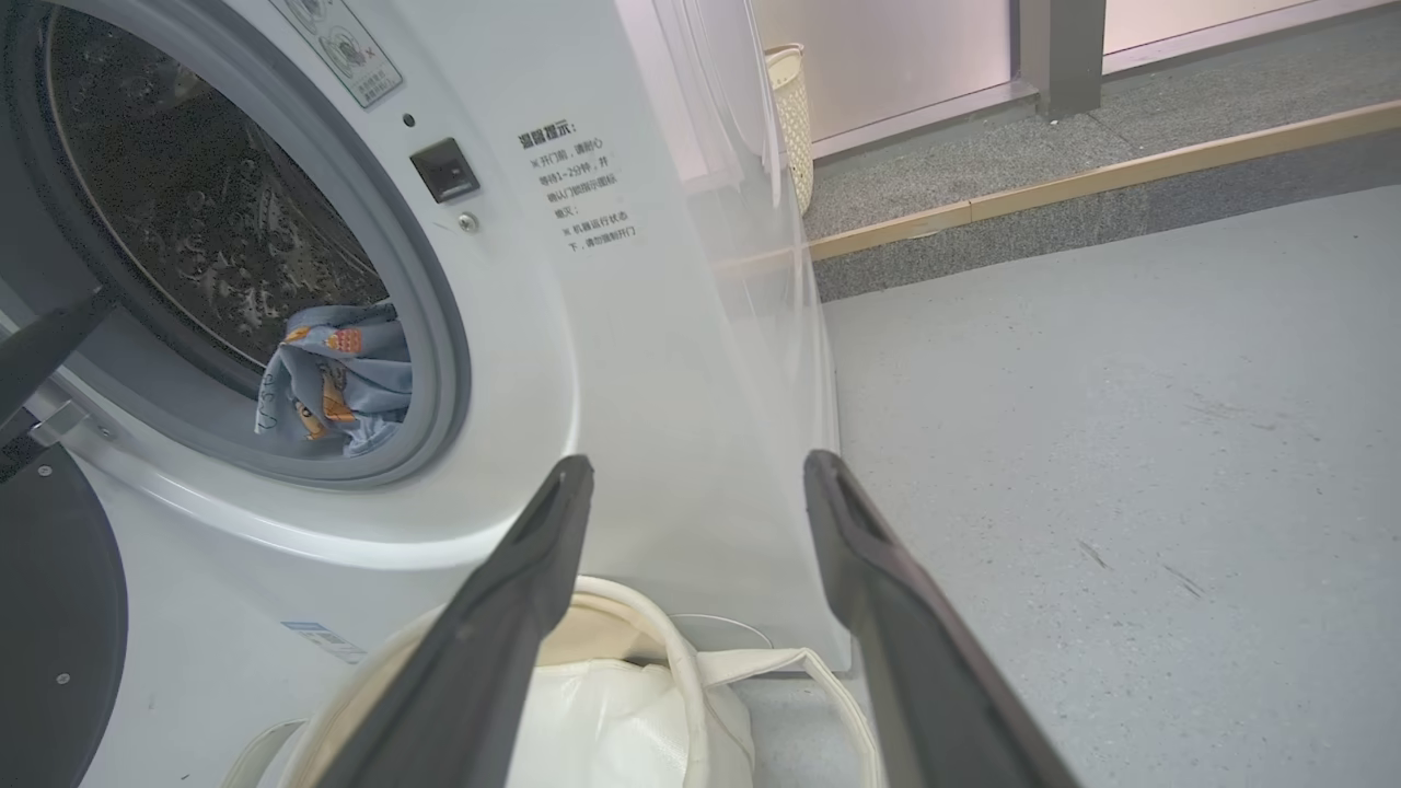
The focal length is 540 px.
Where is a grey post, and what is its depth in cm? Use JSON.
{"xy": [1057, 47], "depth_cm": 83.8}
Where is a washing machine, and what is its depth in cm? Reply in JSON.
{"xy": [494, 165], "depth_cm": 22.2}
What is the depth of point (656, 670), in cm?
43.2
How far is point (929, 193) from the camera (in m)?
0.859
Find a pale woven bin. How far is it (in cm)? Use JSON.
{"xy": [785, 56], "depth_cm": 77.5}
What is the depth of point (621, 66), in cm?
17.8
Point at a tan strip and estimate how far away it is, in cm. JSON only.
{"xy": [1272, 146], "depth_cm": 68.4}
